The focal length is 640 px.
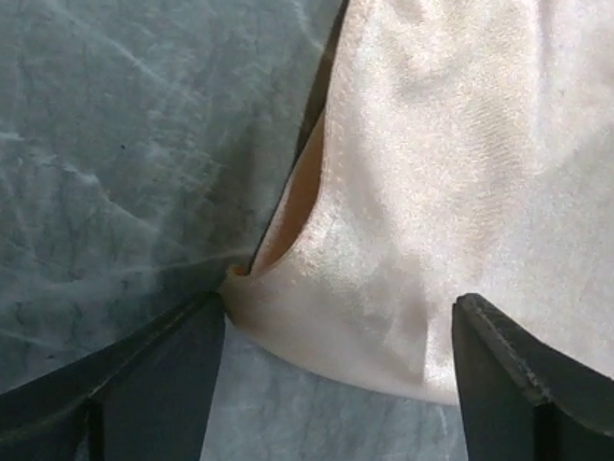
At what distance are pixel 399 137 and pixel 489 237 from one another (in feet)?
0.173

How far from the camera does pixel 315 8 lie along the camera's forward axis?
0.463ft

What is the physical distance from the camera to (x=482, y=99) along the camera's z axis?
17.0 cm

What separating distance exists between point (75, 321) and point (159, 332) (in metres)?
0.029

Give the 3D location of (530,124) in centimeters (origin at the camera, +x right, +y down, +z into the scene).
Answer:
(6.6, -3.1, 18.2)

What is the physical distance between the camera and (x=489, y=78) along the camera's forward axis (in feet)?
0.555

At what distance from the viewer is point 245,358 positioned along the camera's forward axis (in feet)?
0.549

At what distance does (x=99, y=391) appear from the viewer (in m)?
0.092

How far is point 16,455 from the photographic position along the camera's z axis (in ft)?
0.213

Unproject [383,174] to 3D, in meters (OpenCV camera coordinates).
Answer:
(0.020, -0.014, 0.160)

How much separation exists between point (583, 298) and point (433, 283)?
0.089m

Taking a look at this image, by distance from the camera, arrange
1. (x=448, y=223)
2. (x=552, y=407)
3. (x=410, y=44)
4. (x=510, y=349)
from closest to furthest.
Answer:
(x=552, y=407)
(x=510, y=349)
(x=410, y=44)
(x=448, y=223)

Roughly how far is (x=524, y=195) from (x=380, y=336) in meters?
0.067

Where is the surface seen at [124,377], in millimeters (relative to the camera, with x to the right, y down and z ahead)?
(-27, 22, 97)

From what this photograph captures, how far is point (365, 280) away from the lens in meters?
0.162

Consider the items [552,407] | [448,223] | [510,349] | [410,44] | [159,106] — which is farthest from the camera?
[448,223]

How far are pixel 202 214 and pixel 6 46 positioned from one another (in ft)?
0.167

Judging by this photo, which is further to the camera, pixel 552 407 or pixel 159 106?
pixel 159 106

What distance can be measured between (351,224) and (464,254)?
5.1 centimetres

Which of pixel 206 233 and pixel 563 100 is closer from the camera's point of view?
pixel 206 233

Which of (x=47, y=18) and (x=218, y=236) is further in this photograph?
(x=218, y=236)

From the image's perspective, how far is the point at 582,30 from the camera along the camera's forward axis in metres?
0.184

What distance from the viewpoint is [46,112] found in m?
0.121
